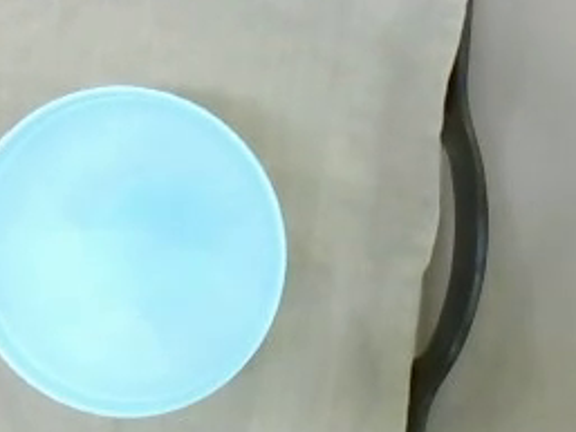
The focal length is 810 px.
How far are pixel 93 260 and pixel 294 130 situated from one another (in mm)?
93

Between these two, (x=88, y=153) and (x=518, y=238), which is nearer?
(x=88, y=153)

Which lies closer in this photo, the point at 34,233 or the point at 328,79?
the point at 34,233

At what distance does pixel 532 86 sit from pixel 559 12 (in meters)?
0.033

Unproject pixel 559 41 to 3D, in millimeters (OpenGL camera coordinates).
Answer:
(108, 72, -311)

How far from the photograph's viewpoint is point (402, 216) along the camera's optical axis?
31.0cm

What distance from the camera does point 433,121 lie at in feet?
0.986

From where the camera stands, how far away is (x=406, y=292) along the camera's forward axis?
0.313 metres

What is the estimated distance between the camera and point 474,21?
313 mm

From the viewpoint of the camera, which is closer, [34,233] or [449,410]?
[34,233]

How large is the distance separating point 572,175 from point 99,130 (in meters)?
0.184

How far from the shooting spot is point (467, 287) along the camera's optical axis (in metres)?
0.287

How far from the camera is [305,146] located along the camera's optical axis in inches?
12.34

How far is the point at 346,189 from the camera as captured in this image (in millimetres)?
312

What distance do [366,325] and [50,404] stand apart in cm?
13.8

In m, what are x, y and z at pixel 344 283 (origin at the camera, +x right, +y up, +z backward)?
(0.022, -0.026, -0.316)

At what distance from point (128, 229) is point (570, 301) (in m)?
0.179

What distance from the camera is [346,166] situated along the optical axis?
0.312 m

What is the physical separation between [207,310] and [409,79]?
0.376 ft

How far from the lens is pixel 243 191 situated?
0.266 m

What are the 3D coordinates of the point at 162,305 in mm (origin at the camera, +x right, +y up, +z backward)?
(-42, -30, -272)
